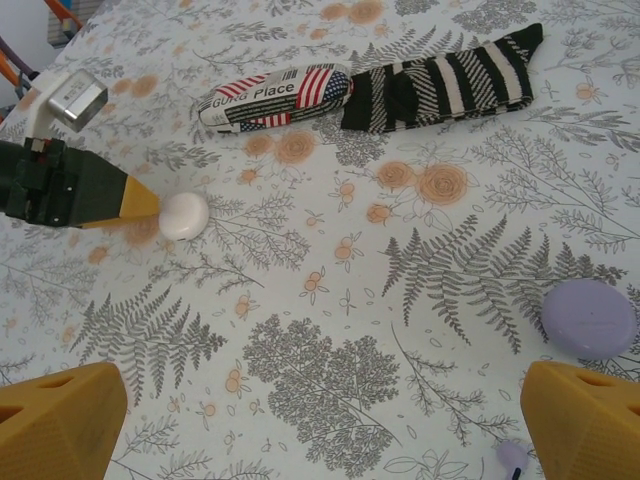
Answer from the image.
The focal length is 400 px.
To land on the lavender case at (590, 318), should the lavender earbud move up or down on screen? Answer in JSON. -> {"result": "up"}
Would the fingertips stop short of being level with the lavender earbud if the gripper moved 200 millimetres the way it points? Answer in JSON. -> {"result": false}
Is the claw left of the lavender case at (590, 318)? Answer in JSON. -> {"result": true}
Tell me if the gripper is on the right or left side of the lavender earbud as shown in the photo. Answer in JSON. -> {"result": "left"}
